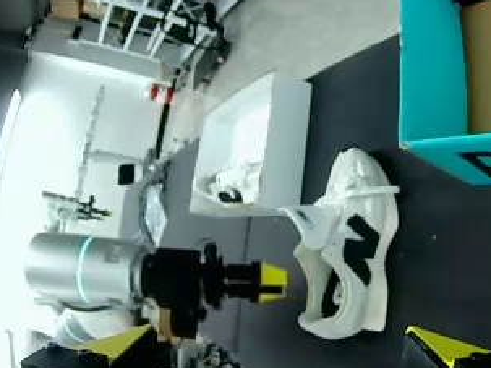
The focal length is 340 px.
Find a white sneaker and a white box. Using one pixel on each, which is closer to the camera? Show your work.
White sneaker: pixel (347, 227), depth ≈ 46.2 cm
White box: pixel (274, 145), depth ≈ 65.9 cm
Comparison: 46.2 < 65.9
Closer: white sneaker
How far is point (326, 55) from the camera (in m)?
2.03
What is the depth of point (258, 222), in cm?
82.1
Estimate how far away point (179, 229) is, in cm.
132.2
